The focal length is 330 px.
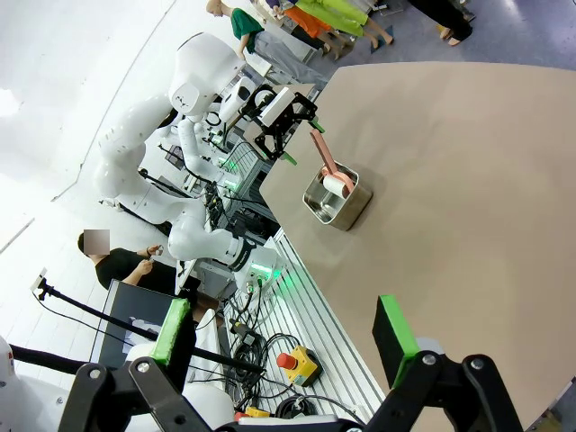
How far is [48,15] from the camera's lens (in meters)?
2.962

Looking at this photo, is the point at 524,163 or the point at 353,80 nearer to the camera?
the point at 524,163

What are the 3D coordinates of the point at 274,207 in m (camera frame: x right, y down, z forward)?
(-0.050, -0.047, 1.080)

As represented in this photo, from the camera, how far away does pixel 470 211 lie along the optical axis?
447 millimetres

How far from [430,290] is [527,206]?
0.190m

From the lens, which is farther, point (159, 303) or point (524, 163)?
point (159, 303)

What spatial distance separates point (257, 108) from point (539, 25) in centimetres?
194.6

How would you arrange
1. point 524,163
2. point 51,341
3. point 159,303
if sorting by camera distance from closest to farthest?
1. point 524,163
2. point 159,303
3. point 51,341

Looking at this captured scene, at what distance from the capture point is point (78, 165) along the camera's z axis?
4.120 meters

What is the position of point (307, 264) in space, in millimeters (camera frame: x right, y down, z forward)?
(43, 99, 762)

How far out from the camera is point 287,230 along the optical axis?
0.929m

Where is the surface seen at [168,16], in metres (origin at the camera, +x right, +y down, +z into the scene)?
(-1.572, -2.680, 3.479)

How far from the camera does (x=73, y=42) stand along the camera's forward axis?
328.5cm

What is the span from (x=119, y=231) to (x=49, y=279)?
1.506 meters

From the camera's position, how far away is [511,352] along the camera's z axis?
30.2cm

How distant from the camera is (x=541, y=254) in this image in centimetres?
32.1

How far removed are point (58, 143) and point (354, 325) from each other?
16.513 feet

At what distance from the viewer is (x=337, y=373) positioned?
2.330ft

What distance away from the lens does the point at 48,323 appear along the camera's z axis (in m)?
2.338

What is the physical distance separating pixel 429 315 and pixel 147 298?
1.176 metres

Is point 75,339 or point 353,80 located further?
point 75,339

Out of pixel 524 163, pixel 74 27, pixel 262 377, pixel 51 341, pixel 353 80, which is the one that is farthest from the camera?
pixel 74 27

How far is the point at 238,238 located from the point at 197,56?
0.703m
